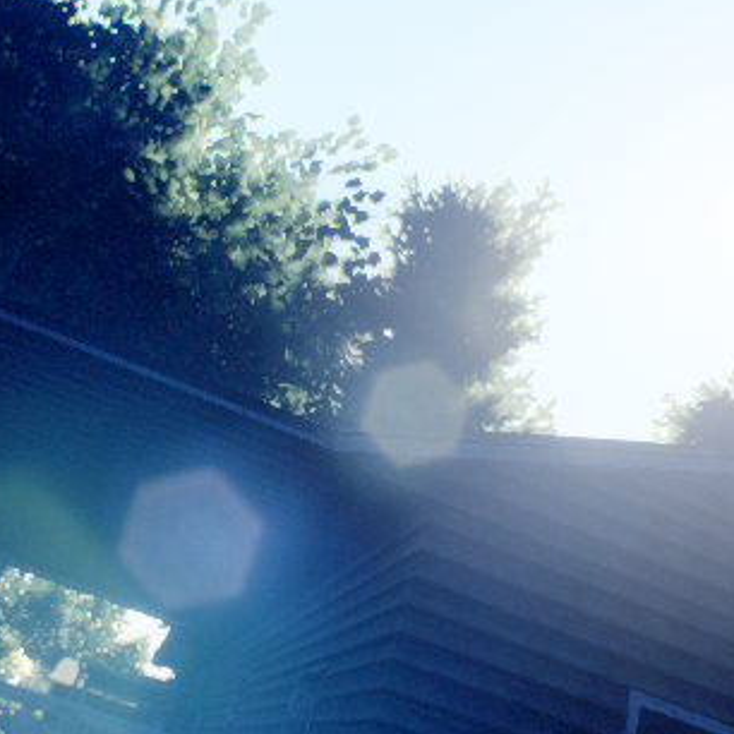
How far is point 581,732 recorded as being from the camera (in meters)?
6.01

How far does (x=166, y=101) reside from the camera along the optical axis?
28.8 meters

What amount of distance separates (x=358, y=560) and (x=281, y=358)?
51.8ft

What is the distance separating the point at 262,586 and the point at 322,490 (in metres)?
4.48

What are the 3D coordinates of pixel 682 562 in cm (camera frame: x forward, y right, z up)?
(703, 286, -182)

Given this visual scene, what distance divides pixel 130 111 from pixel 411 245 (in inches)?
412

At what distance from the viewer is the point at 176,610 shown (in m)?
14.5

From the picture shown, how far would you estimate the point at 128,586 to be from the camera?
1373cm

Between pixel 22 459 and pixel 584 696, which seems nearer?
pixel 584 696

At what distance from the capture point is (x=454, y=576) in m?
6.26

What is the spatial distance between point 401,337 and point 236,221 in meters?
5.60

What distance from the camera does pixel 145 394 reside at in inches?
246

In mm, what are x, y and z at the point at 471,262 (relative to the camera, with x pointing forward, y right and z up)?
(23897, 3055, 2964)

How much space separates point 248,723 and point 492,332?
570 inches

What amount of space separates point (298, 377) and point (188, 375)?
17.0 meters

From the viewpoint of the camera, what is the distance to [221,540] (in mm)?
9330

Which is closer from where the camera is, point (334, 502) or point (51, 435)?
point (334, 502)

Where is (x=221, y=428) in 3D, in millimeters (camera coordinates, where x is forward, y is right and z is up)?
(6396, -1235, -541)

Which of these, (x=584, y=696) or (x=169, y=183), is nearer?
(x=584, y=696)

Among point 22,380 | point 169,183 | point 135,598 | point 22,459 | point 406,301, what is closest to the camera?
point 22,380

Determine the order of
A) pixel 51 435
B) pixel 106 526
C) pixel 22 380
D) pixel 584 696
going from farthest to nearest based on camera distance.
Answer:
pixel 106 526 > pixel 51 435 > pixel 22 380 > pixel 584 696

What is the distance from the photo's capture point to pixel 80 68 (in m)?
26.7

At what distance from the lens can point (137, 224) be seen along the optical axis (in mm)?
26222
